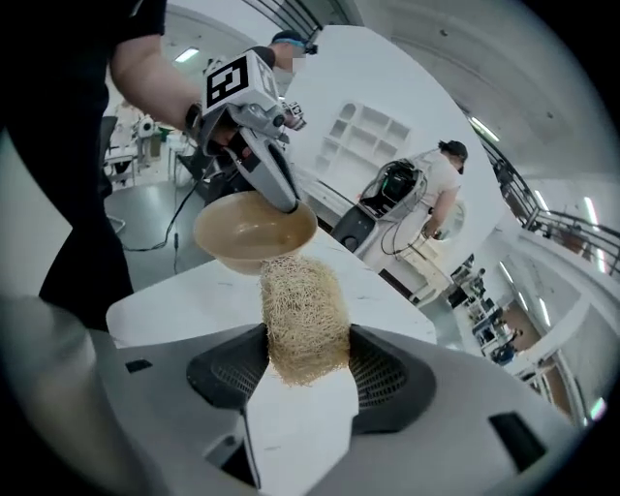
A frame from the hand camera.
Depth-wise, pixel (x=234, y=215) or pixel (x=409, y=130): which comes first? Pixel (x=234, y=215).
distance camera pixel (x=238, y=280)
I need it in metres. 0.28 meters.
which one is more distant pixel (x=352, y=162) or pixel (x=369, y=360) Pixel (x=352, y=162).
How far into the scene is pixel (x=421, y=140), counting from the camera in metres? 1.24 meters.
